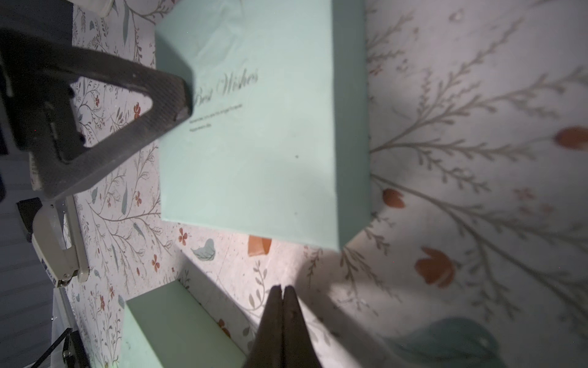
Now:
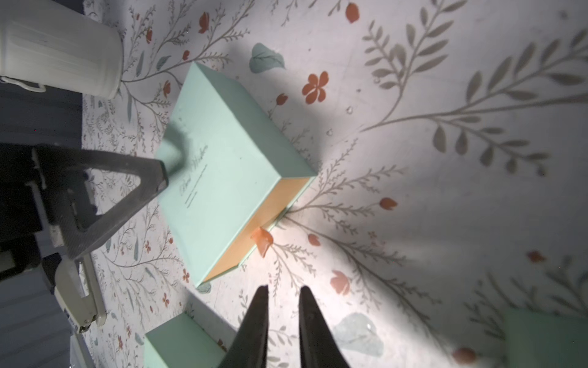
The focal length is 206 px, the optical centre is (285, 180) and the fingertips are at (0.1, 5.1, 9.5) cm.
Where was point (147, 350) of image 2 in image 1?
[128, 320]
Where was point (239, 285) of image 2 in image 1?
[255, 254]
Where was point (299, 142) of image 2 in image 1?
[389, 40]
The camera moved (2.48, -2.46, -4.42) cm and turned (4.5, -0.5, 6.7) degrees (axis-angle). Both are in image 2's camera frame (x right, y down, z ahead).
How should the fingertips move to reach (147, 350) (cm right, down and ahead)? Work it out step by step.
In image 1: (128, 320)
Lens distortion: small, but non-square pixels can throw off triangulation
Depth ≈ 16.9 cm
Right of the camera ≈ -11.3 cm
Down from the camera ≈ 13.0 cm
Offset = (right, down, depth) - fingertips = (-11.3, 13.0, 16.9) - (0.1, 5.1, 9.5) = (-11.4, 7.9, 7.4) cm
Would the fingertips close on that exact spot? no
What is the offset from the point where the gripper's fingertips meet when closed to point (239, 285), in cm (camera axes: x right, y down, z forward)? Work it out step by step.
In image 1: (255, 254)
Lens distortion: small
Corrected for the turn = (255, 254) rotated by (-4.5, 0.5, -6.7) degrees = (266, 276)
Shift in x = 266 - 239 = 27 px
Pixels from centre = 266 - 285 = -19 px
Depth = (focal length × move right - pixels from centre × move ahead) / shift = (206 × 2.48 - (-19) × (-4.42)) / 27 = (510.88 - 83.98) / 27 = 426.9 / 27 = 15.8 cm
Right of the camera ≈ -3.5 cm
Down from the camera ≈ 7.5 cm
Offset = (right, down, depth) - fingertips = (-3.5, 7.5, 15.8) - (0.1, 5.1, 9.5) = (-3.6, 2.4, 6.3) cm
Would the fingertips close on that exact spot? no
